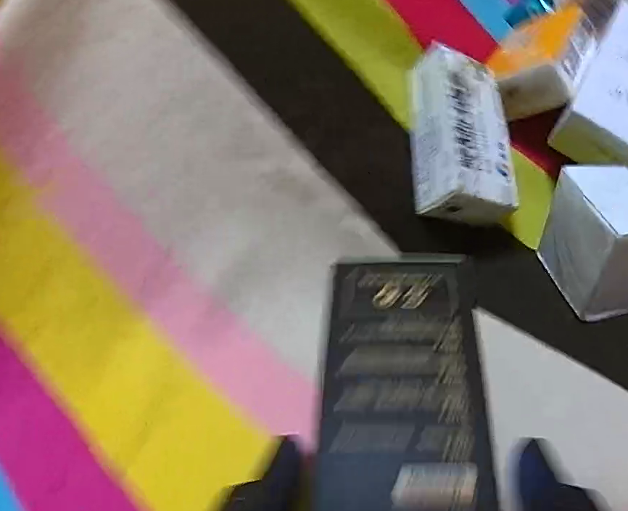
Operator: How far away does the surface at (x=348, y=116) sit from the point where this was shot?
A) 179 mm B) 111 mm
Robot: A)
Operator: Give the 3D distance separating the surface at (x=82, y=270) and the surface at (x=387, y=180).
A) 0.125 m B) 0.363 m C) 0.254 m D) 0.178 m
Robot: A)
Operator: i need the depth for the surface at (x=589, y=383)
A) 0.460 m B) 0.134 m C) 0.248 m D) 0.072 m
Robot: B)
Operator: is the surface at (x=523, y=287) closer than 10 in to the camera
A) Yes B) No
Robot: A)
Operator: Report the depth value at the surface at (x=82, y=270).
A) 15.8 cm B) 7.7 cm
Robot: A)
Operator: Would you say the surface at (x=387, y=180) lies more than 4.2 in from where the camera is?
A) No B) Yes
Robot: B)
